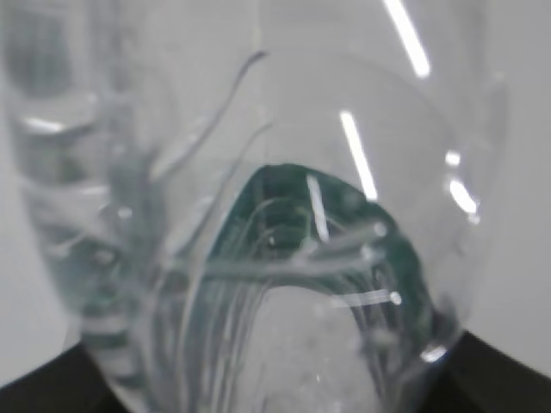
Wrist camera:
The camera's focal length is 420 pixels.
Of pixel (1, 183) and pixel (528, 283), the one farther from the camera is pixel (1, 183).
Pixel (11, 367) appears at a camera distance of 13 inches.
The z-distance from the camera to pixel (534, 73) is 11 inches.
From pixel (1, 183) to pixel (504, 252) it is 15 inches.
The distance between the lens and pixel (512, 254) is 10 inches.
The z-distance from the camera to pixel (526, 313) is 10 inches.
Pixel (504, 252) has a depth from the camera of 10 inches.
